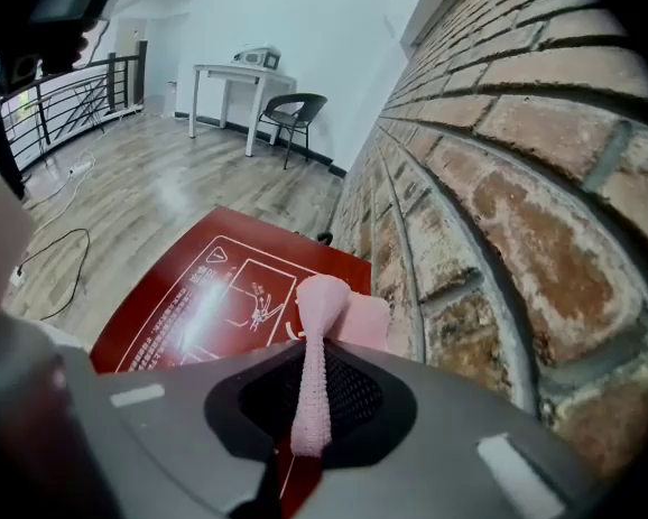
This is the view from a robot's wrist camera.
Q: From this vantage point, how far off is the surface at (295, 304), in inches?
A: about 5.1 in
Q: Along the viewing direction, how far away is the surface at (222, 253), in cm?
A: about 13.6 cm
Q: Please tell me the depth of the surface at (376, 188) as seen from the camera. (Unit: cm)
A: about 36.5 cm
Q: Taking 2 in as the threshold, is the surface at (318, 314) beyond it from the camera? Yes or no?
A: yes
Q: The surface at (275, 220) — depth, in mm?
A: about 974 mm
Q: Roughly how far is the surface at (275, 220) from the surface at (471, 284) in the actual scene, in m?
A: about 1.002 m
